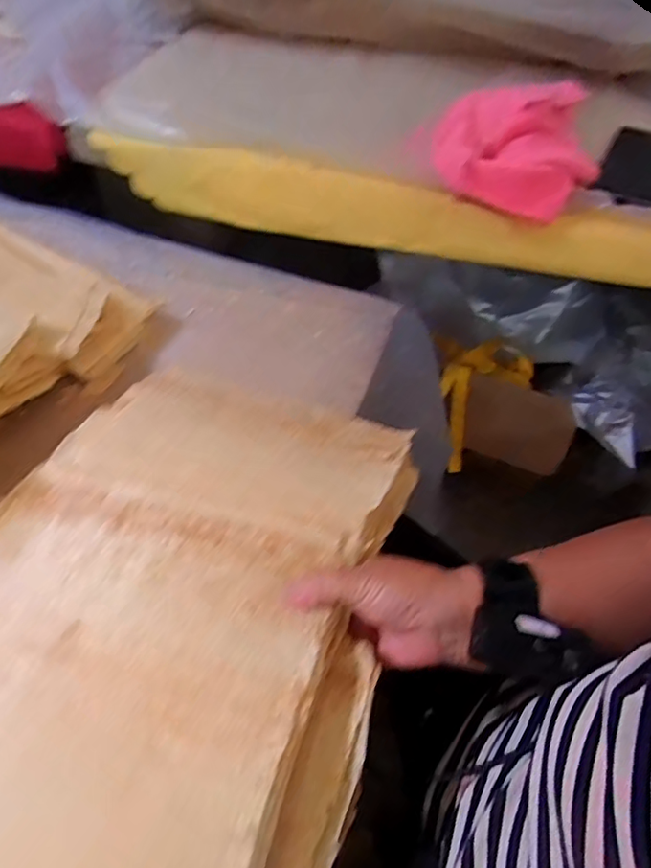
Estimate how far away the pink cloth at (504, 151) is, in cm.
57.1
